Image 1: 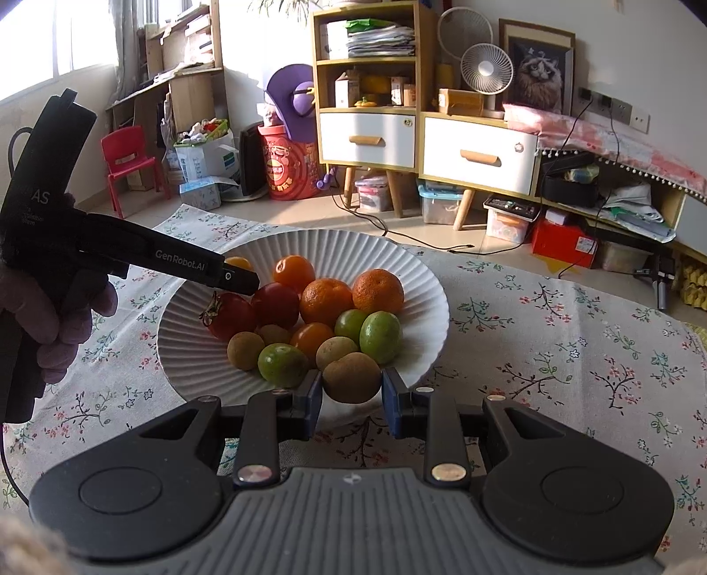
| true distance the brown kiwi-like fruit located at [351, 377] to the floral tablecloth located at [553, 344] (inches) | 7.4 |
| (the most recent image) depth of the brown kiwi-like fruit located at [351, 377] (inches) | 5.1 |
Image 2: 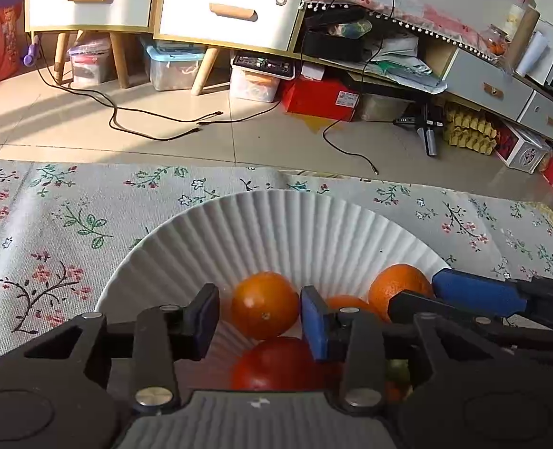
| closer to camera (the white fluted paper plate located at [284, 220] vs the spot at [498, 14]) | white fluted paper plate located at [284, 220] |
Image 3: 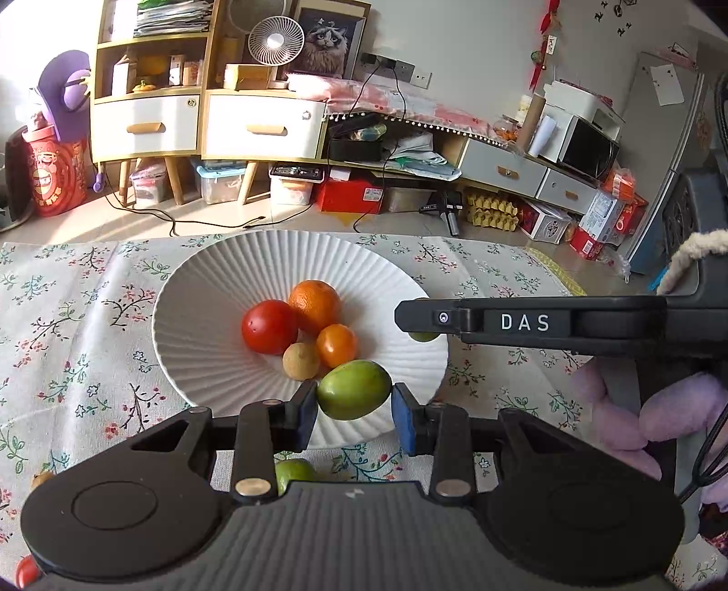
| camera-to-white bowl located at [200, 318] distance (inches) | 8.7 |
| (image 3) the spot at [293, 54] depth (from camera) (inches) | 33.0 |
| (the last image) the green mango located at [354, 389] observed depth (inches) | 5.4 |
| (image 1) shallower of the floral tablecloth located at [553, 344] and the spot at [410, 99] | floral tablecloth located at [553, 344] |
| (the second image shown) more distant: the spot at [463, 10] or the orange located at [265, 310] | spot at [463, 10] |
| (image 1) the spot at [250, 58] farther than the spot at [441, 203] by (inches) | 7.2 |
